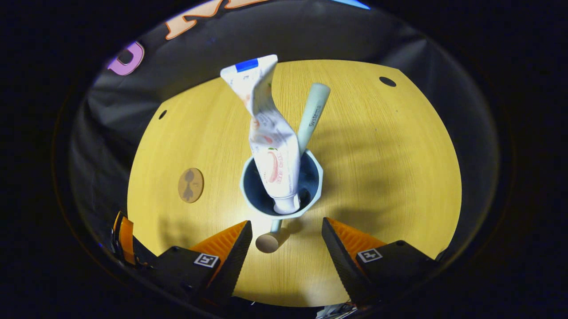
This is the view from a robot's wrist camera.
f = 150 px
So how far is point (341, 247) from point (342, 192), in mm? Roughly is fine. 121
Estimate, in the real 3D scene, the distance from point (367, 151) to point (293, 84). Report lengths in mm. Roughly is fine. 240
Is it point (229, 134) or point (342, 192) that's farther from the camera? point (229, 134)
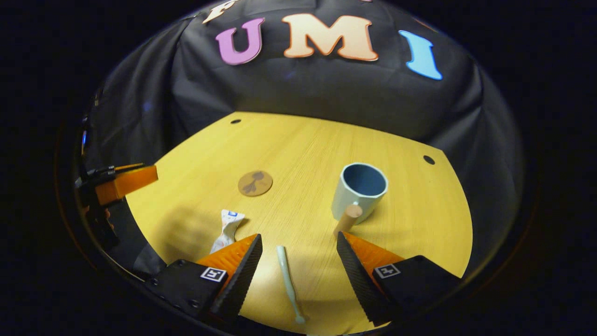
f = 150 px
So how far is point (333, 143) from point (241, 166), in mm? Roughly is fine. 285
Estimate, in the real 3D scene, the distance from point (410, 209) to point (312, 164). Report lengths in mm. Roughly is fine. 265
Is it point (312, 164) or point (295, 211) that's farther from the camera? point (312, 164)
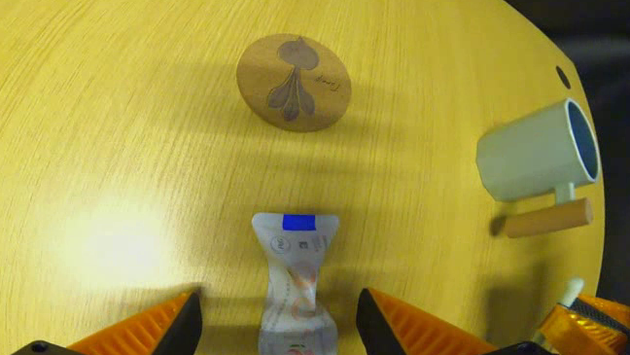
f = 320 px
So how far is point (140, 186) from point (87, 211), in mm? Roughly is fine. 37
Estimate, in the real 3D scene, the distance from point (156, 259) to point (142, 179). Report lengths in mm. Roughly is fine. 52
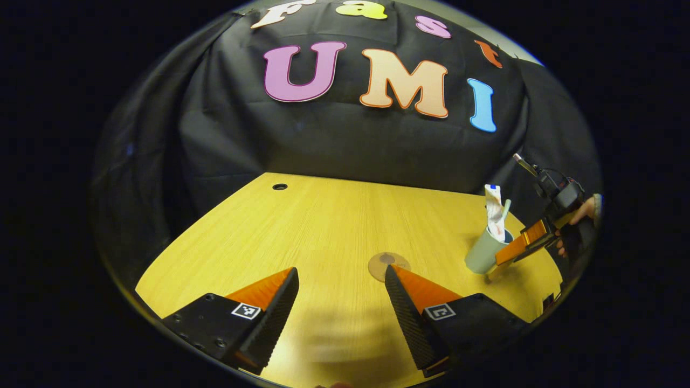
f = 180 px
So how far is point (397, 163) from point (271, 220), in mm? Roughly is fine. 483
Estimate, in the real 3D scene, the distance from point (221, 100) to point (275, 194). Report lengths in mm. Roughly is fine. 527
